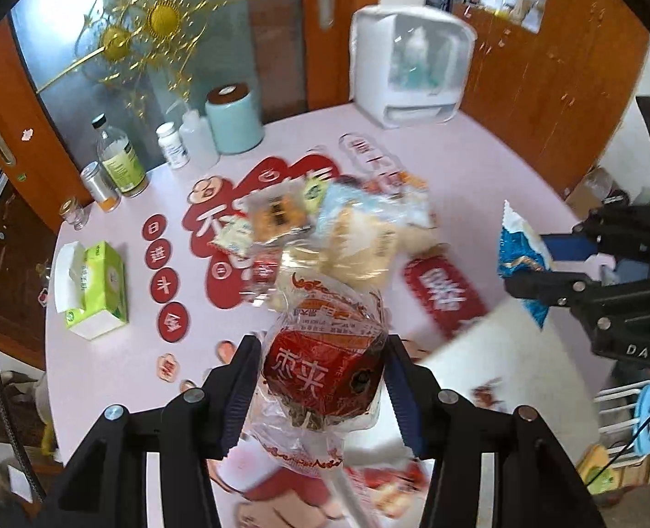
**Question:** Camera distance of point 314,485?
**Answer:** 0.25m

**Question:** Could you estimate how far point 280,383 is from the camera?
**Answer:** 0.10m

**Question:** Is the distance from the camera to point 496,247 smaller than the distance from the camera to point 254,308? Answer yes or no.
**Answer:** no

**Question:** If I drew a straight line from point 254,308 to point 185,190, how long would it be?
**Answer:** 0.30m

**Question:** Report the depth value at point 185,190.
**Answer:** 0.50m

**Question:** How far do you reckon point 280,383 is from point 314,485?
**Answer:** 0.26m

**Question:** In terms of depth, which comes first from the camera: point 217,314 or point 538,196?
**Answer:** point 217,314

